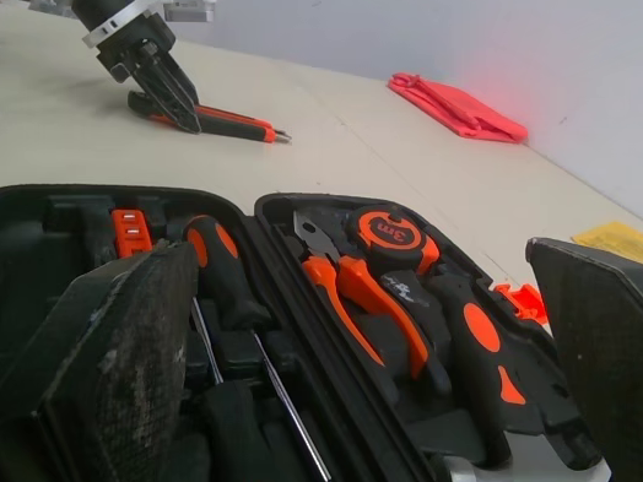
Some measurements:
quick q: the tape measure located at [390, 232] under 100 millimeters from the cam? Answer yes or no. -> no
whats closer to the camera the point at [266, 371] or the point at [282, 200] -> point at [266, 371]
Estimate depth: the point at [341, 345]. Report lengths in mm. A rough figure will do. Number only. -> 236
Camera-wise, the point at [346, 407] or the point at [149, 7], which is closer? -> point at [346, 407]
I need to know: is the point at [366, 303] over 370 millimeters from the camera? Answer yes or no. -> no
